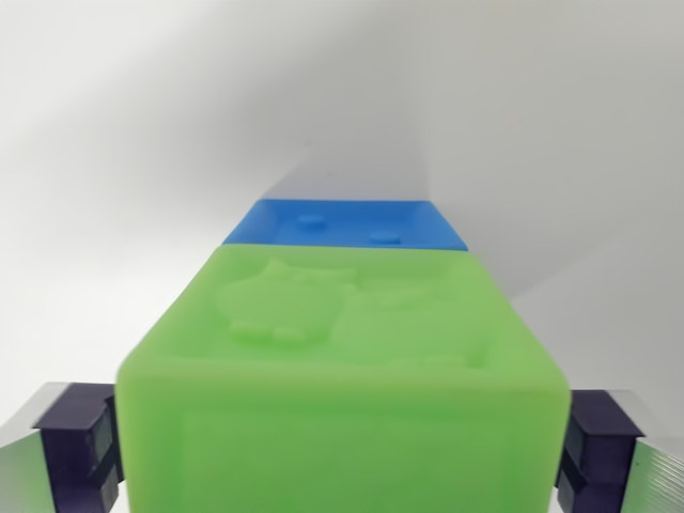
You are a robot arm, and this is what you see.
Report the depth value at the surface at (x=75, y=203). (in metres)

0.161 m.

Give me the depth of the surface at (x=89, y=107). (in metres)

0.153 m.

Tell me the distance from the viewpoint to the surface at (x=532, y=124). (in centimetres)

15.4 cm.

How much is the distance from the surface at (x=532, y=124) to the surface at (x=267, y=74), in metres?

0.076 m.

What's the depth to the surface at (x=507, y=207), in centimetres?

16.1 cm.

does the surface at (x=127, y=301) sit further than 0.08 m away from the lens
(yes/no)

Yes.

